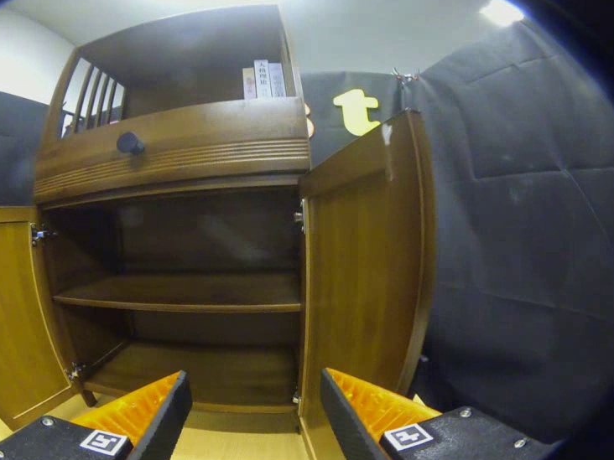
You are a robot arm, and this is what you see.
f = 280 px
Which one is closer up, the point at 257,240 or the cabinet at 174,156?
cabinet at 174,156
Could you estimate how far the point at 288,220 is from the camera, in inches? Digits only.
28.3
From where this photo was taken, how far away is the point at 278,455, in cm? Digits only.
34.2
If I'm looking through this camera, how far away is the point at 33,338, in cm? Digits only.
26.7
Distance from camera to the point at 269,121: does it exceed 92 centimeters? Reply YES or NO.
NO
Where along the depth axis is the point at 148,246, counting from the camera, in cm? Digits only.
67.2
